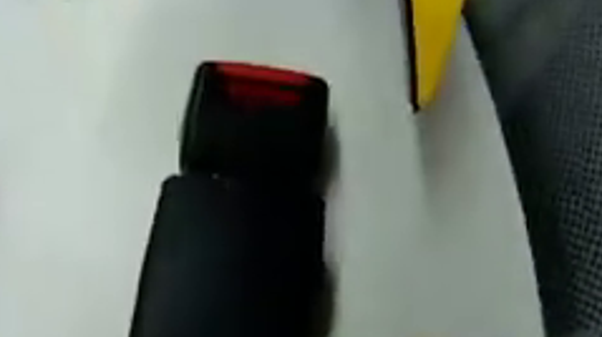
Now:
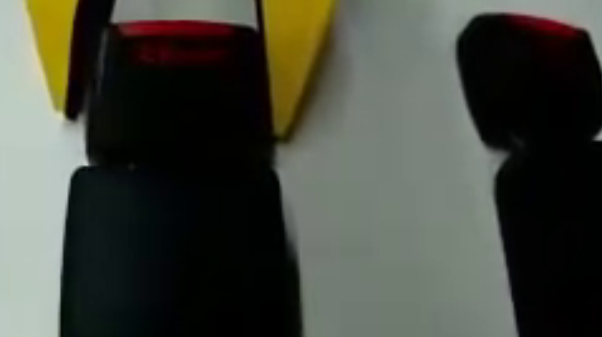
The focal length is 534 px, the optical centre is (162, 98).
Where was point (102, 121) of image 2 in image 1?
moved
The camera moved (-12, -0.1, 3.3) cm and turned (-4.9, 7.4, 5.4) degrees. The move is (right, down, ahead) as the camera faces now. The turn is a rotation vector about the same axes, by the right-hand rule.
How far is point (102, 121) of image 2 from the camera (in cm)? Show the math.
In image 1: it moved, so can't triangulate
Depth ≈ 14.1 cm
